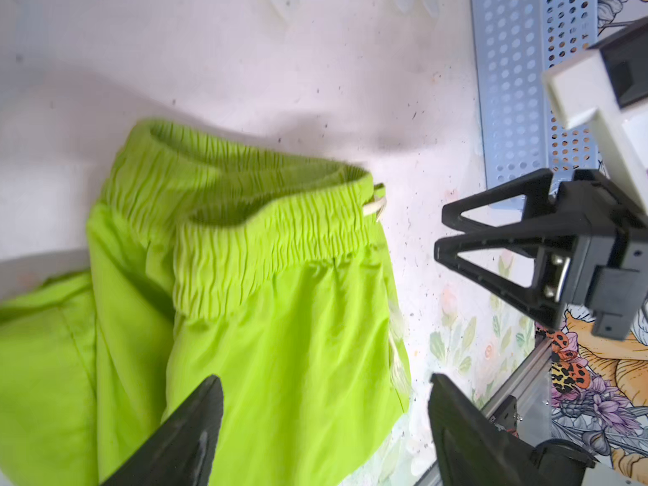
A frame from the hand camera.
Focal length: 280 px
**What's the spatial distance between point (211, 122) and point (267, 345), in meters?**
about 0.155 m

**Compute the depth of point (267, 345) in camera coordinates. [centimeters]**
about 20.2 cm

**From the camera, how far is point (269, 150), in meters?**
about 0.229 m

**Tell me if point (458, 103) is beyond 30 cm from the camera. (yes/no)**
yes

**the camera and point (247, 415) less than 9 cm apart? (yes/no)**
no

